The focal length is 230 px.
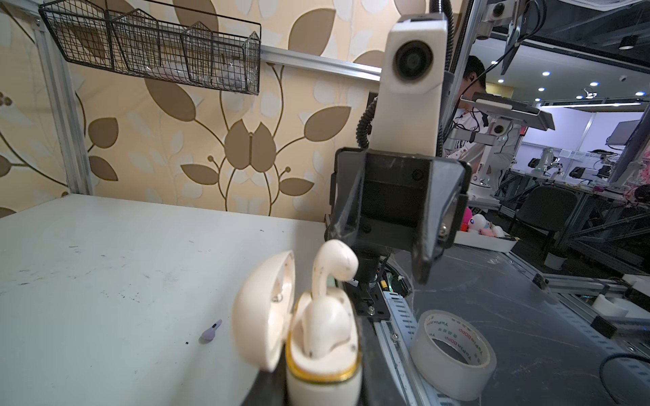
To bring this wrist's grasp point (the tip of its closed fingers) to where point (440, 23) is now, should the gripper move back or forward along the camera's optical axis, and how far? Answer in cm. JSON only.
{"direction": "forward", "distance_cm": 3.0}

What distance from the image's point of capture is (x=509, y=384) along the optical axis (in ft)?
1.032

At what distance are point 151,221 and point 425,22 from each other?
0.655 m

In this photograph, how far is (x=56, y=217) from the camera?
20.00 inches

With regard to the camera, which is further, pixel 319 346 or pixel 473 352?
pixel 473 352

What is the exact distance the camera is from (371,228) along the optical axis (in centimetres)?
18.4

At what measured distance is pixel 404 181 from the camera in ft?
0.543

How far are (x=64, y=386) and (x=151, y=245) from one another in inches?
10.46

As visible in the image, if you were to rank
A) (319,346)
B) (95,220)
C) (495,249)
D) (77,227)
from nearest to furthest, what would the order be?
1. (319,346)
2. (77,227)
3. (95,220)
4. (495,249)

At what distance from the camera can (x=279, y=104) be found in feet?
2.116

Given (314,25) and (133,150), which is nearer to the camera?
(314,25)

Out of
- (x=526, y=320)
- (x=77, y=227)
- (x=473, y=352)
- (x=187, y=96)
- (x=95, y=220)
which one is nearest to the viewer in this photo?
(x=473, y=352)

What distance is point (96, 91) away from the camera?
604 millimetres

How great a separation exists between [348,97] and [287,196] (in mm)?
335

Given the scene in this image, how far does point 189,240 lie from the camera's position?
50.7 centimetres

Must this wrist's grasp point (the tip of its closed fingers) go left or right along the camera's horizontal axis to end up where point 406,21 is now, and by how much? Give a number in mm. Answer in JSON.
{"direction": "right", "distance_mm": 48}

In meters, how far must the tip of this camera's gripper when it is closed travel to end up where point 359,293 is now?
0.341

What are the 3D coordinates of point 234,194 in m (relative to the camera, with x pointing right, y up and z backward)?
(-0.287, 0.024, -0.722)

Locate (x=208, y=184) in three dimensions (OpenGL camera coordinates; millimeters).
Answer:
(-361, 53, -705)

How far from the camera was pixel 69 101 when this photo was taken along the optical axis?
1.946 ft

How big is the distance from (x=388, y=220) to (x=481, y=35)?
2.330ft

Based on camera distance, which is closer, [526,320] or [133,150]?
[526,320]

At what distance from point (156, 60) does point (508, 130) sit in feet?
3.244

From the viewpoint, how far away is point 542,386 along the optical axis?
31.8 cm

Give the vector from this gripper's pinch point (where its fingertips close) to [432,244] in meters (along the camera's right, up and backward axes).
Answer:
(0.050, 0.033, -0.009)

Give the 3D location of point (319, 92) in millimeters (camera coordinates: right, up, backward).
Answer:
(-15, 289, -641)

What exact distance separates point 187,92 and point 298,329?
2.413 ft
